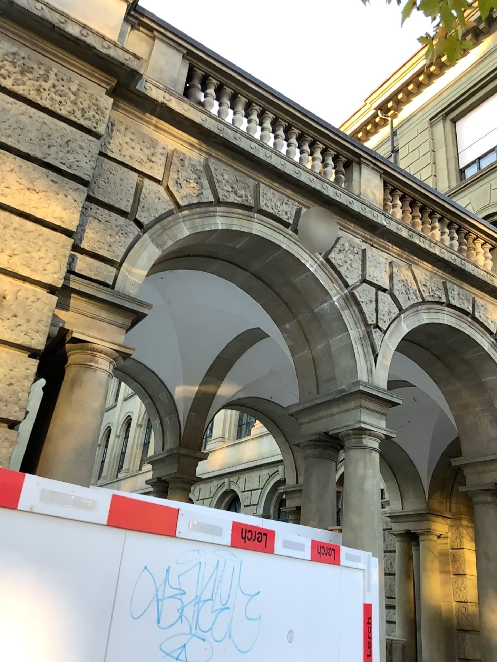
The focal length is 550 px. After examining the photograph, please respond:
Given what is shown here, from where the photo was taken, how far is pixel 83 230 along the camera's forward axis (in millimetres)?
4430

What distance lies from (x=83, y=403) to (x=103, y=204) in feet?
5.57

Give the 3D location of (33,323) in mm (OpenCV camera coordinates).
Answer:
(-1512, -7, 3896)

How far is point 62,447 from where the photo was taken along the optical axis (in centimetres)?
399

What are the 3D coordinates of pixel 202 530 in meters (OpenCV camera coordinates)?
(-0.27, 1.20, 3.21)

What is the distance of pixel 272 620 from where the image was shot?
364 cm

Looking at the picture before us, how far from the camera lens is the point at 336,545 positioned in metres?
4.48

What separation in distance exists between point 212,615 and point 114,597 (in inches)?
31.7

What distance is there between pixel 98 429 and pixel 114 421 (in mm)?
142

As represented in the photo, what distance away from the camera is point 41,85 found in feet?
14.9

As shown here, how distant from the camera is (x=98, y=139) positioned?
15.6ft

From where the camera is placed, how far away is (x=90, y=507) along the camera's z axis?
8.49 feet

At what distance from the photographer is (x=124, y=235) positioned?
4.80 metres

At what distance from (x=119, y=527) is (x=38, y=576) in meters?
0.47

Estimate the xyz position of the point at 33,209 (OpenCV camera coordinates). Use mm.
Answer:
(-1604, -862, 4133)

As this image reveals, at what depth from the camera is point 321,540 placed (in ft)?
14.0

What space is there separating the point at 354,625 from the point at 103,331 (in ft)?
10.5
